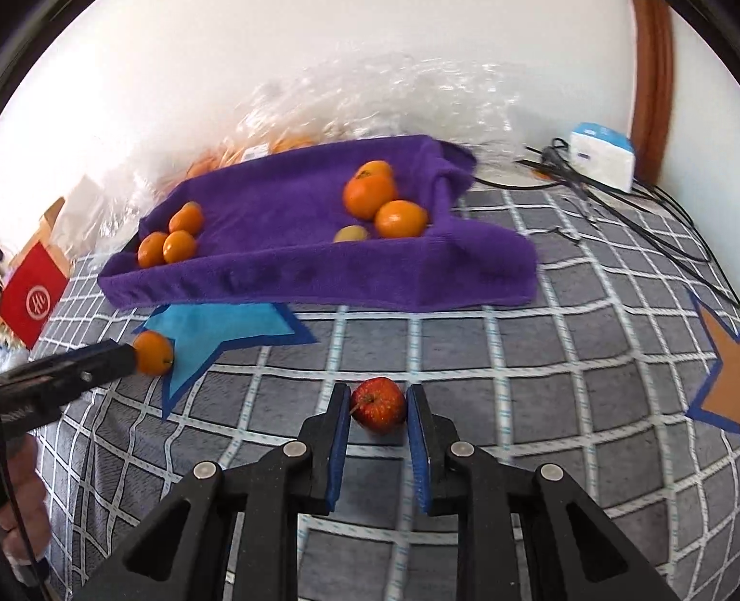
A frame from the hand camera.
i need the depth for the spot at pixel x=321, y=354
A) 15.9 centimetres
B) 9.2 centimetres
=> A) 15.9 centimetres
dist the spot at pixel x=262, y=280 to the checked cover at x=517, y=400?
A) 10.1 centimetres
B) 4.0 centimetres
C) 16.1 centimetres
D) 6.3 centimetres
=> C) 16.1 centimetres
Estimate how far the red apple at x=378, y=405 lies from the spot at pixel x=430, y=521 in the physical scene.
A) 5.4 centimetres
B) 3.3 centimetres
=> A) 5.4 centimetres
How much more distant than the checked cover at x=517, y=400 is the spot at pixel x=560, y=142?
A) 10.2 centimetres
B) 4.6 centimetres
C) 2.1 centimetres
D) 22.3 centimetres
=> D) 22.3 centimetres
Tell me how far into the scene the red apple at x=378, y=405 sits, measured from the camera.
A) 18.6 centimetres
B) 10.6 centimetres
=> B) 10.6 centimetres
Give me the depth of the spot at pixel x=123, y=338.
A) 110.9 centimetres
B) 62.1 centimetres
C) 34.8 centimetres
D) 19.5 centimetres
=> D) 19.5 centimetres
How far would I have to move to get from the spot at pixel x=265, y=133 to the spot at pixel x=123, y=338 in a straight line?
A) 8.0 centimetres
B) 3.8 centimetres
C) 34.8 centimetres
D) 16.6 centimetres
=> C) 34.8 centimetres
How far into the scene is the spot at pixel x=262, y=280, counting from the camera?
A) 10.6 centimetres
B) 30.6 centimetres
C) 18.0 centimetres
=> C) 18.0 centimetres
